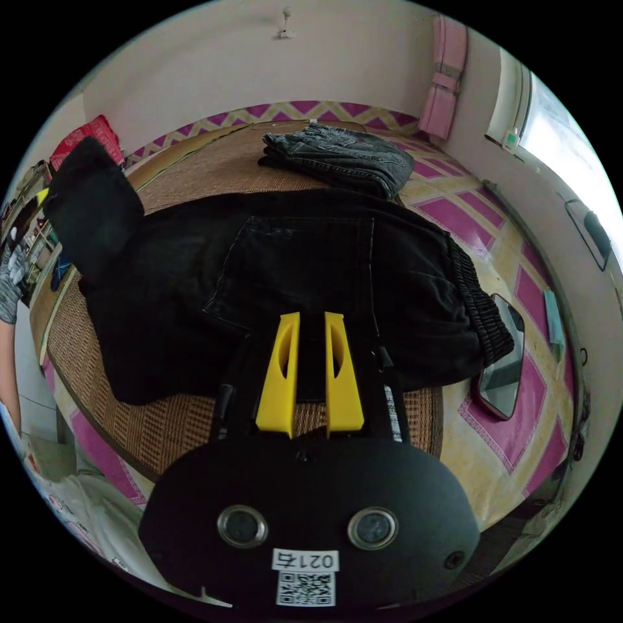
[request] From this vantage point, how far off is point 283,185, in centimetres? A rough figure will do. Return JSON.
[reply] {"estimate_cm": 34}
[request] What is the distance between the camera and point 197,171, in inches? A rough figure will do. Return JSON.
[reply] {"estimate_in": 17}
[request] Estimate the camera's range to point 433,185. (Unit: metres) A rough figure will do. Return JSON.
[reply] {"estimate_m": 0.41}
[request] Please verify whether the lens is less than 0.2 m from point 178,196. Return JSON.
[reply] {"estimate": false}
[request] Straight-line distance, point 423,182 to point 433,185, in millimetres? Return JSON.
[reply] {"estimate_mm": 41}
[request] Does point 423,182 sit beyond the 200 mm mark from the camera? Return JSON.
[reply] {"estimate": true}
